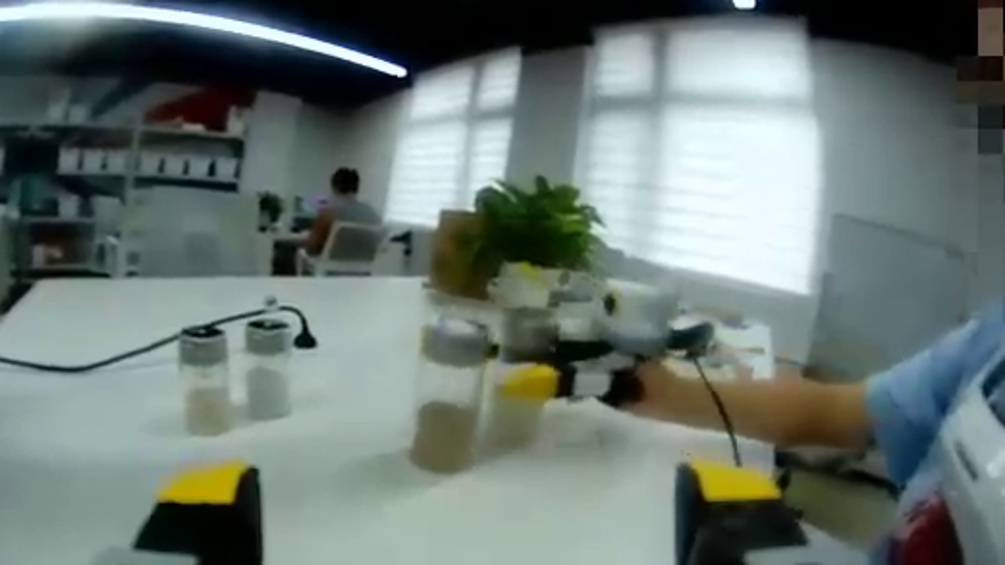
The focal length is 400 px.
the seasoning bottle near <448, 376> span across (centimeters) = 5.1
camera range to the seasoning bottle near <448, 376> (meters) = 0.302
